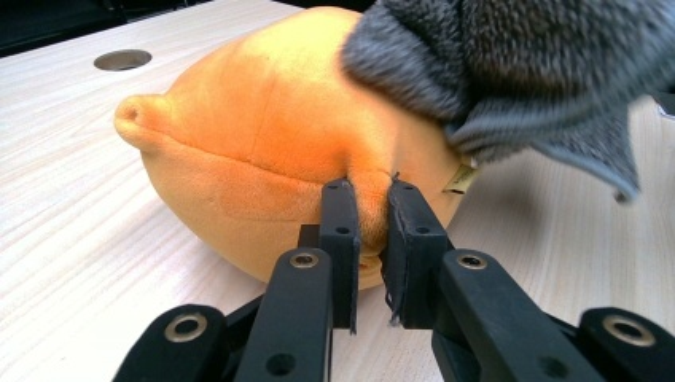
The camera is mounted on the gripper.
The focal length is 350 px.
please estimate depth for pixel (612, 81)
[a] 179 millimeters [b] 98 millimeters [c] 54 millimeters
b
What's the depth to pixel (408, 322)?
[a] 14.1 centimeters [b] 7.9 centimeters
b
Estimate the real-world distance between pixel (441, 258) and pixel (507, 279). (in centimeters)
1.4 centimeters
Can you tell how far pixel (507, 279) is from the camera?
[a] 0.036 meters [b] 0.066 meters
b
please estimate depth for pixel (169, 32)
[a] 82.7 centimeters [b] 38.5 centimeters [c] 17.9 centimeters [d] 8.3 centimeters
b
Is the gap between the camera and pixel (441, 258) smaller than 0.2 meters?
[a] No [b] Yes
b
